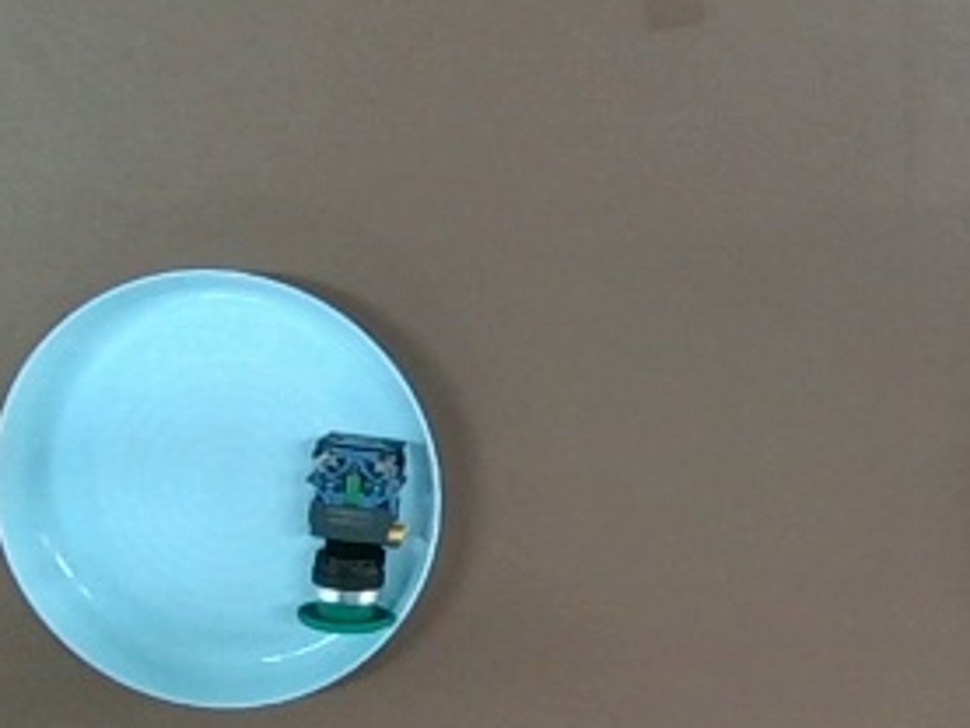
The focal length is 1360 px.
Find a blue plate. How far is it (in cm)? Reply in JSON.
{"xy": [166, 414], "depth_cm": 56.6}
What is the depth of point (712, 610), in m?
0.580
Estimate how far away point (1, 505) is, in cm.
55.6
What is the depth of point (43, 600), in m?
0.562
